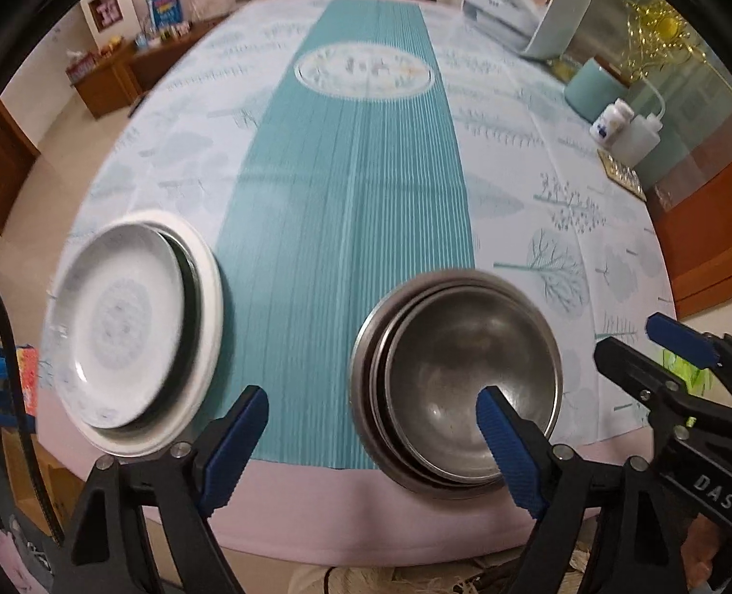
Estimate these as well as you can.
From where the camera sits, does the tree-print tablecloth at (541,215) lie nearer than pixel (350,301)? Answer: no
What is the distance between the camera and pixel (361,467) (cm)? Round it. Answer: 19
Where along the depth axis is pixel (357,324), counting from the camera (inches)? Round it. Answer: 9
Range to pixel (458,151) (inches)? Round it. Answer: 11
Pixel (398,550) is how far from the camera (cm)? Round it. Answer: 17
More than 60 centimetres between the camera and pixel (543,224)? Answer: no
